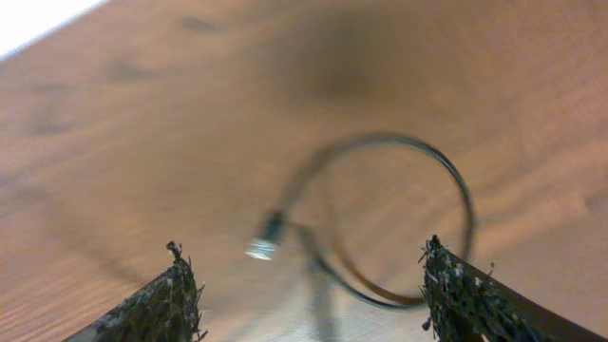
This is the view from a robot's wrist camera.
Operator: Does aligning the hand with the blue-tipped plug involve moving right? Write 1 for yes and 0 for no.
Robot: 0
